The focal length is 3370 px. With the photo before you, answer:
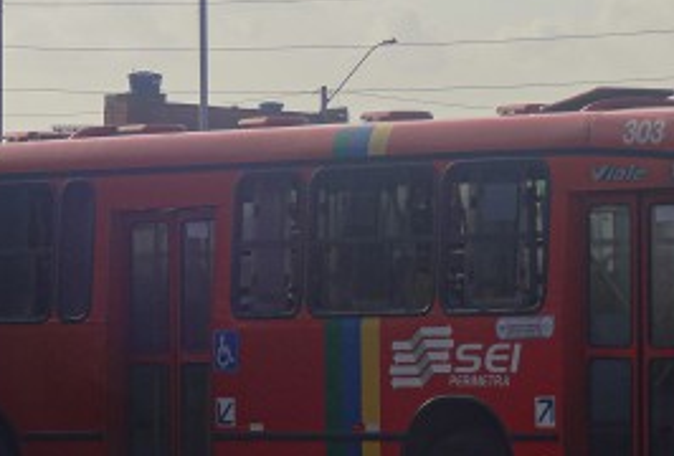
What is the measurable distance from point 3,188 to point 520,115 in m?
4.95

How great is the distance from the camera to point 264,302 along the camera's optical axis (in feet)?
78.2

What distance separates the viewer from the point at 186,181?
80.2ft

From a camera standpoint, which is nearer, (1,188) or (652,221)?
(652,221)

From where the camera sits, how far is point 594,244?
22.0 m

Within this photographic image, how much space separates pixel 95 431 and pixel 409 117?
3.41 metres

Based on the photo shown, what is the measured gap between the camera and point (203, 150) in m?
24.4

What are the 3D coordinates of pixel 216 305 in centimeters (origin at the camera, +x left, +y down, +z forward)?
(86, 55, 2418)

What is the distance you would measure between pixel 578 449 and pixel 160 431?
12.8 ft

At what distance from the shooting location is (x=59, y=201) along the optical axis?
2529 cm

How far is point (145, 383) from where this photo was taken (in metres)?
24.6

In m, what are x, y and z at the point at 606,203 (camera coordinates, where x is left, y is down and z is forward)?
(-1.75, -0.16, 21.94)

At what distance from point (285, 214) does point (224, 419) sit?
1.54 meters

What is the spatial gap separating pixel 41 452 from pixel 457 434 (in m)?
3.99

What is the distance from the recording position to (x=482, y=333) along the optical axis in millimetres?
22348

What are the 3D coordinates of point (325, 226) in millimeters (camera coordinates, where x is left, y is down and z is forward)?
(80, -9, 23573)

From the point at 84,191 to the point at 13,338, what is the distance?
4.26 feet

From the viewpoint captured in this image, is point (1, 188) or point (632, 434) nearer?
point (632, 434)

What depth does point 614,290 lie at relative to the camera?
21.9 meters

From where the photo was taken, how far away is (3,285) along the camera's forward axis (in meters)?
25.7
